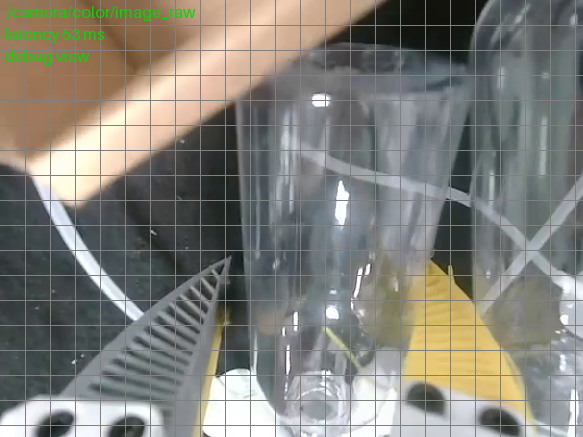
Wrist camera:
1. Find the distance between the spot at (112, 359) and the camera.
8.7 centimetres
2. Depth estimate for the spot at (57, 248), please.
12.6 centimetres
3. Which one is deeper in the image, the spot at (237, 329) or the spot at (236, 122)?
The spot at (237, 329)
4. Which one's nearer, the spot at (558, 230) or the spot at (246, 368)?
The spot at (558, 230)
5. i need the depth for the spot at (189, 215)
12.2 centimetres
